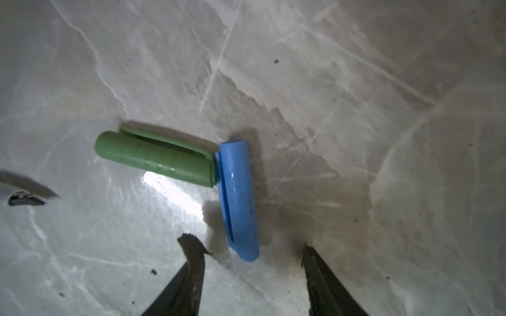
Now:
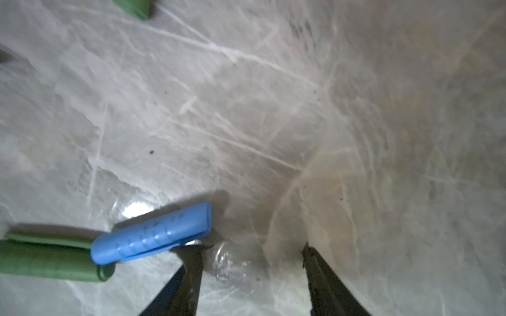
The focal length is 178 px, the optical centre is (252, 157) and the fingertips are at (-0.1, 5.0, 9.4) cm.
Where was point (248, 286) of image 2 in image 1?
[344, 227]
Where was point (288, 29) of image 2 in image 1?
out of view
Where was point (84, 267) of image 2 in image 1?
[197, 170]
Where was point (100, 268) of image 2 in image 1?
[212, 174]
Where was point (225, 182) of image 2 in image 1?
[346, 105]
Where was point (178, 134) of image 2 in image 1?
[308, 44]
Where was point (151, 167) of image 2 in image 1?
[272, 79]
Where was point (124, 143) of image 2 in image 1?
[250, 48]
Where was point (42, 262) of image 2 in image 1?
[157, 156]
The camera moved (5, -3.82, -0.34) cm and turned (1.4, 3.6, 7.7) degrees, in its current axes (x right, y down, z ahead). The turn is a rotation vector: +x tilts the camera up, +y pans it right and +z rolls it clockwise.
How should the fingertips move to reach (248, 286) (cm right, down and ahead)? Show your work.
Match in image 1: (344, 227)
Lens distortion: small
Without the rotation = (344, 227) rotated by (-1.4, -3.6, -7.7) degrees = (340, 218)
Shift in x = 340 - 248 = 92 px
Pixels from centre = 340 - 252 = 88 px
Depth = (focal length * move right - pixels from centre * move ahead) / shift = (178 * 5 - 88 * (-0.34)) / 92 = (890 - (-29.92)) / 92 = 919.92 / 92 = 10.0 cm
Right of the camera ~ -0.2 cm
Down from the camera ~ 6.8 cm
From the fingertips = (right, down, depth) - fingertips = (-0.2, 6.8, 10.0) - (-0.1, 5.0, 9.4) = (-0.1, 1.8, 0.6) cm
Is that point where the fingertips would close? no
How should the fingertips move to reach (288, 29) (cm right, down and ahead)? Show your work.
Match in image 1: out of view, so can't triangulate
Estimated depth ~ 8.2 cm
Right of the camera ~ 1.7 cm
Down from the camera ~ -5.5 cm
From the fingertips = (right, down, depth) - fingertips = (1.7, -5.5, 8.2) - (-0.1, 5.0, 9.4) = (1.8, -10.5, -1.2) cm
Is that point where the fingertips would close? no
